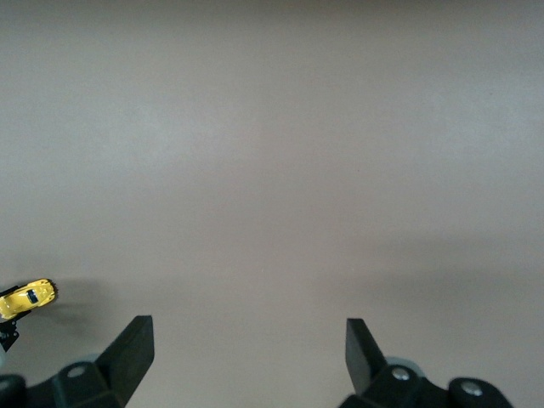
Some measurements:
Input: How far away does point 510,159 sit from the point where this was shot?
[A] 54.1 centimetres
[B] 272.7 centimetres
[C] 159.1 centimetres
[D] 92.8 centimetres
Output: [A]
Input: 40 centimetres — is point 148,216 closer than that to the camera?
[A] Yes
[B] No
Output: [B]
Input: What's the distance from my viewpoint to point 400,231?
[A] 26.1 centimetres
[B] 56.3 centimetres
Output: [B]
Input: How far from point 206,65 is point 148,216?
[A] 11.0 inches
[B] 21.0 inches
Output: [A]
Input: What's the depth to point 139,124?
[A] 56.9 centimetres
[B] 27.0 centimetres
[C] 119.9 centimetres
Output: [A]
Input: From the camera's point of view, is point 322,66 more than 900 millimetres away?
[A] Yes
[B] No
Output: [B]
